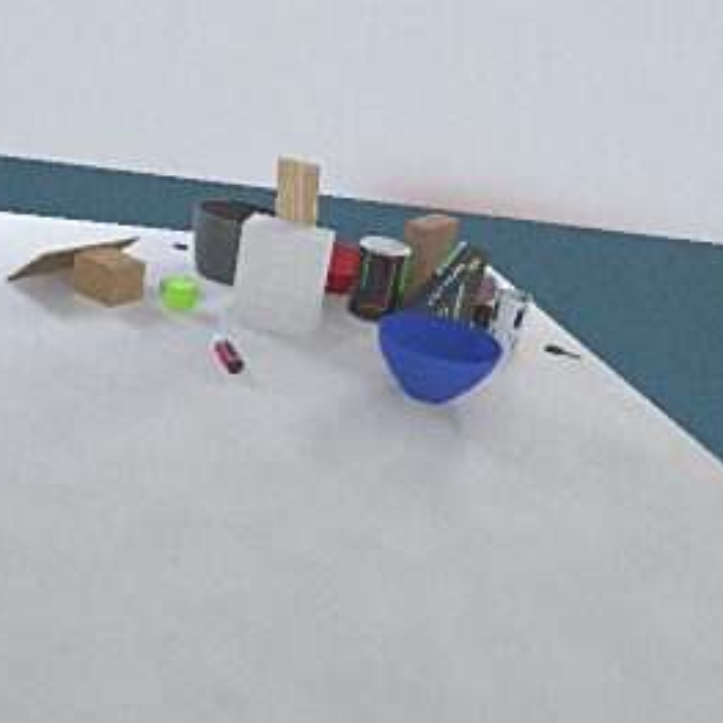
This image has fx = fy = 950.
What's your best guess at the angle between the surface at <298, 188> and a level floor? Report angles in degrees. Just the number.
60
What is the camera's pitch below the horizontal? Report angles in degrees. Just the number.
22
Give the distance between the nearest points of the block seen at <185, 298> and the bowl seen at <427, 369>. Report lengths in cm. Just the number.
26.9
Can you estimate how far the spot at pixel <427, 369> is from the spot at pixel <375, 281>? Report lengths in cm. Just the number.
28.5
